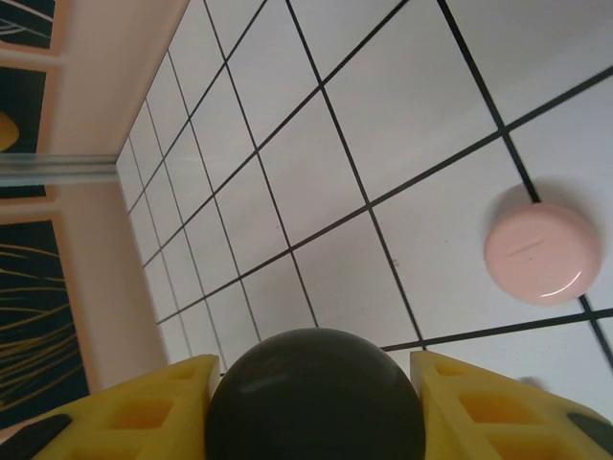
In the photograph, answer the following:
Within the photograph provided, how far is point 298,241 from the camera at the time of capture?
0.334 m

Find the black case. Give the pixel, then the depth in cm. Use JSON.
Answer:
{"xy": [316, 394], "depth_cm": 7.4}

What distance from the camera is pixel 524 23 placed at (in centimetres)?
18.3

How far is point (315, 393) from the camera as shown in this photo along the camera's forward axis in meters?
0.074

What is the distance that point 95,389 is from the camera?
0.612 m

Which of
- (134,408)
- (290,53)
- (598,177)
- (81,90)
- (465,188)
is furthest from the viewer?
(81,90)

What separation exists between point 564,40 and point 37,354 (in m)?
0.734

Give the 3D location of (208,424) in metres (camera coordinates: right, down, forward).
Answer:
(-0.021, 0.040, 0.080)

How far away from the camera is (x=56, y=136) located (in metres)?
0.622

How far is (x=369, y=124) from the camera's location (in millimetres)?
259

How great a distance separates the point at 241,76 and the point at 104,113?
1.186 ft

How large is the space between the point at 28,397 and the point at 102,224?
30.0cm

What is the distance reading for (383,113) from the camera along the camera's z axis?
249 mm

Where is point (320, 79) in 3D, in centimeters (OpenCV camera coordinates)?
(1.1, -11.8, 28.7)

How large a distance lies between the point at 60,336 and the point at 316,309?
19.96 inches

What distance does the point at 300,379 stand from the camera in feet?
0.247

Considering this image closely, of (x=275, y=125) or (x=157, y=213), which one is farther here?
(x=157, y=213)

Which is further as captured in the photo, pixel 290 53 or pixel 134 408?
pixel 290 53
